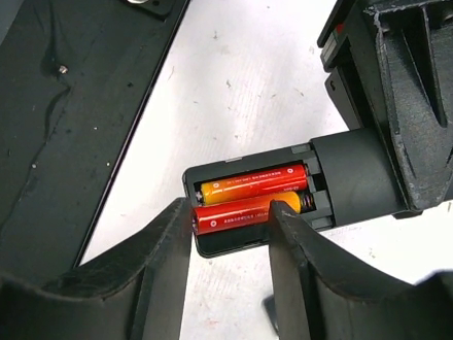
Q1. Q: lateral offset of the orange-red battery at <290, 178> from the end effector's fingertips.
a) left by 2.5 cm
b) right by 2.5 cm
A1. b)

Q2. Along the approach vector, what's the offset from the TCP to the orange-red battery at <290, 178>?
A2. 1.7 cm

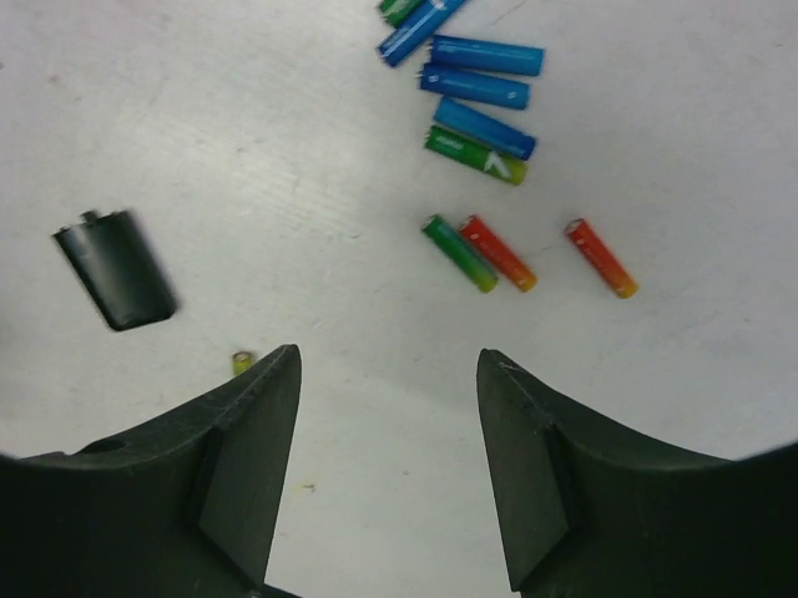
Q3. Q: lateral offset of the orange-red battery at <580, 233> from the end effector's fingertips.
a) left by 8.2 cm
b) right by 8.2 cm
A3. b)

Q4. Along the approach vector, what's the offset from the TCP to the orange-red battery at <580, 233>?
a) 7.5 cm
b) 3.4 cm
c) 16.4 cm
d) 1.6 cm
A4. a)

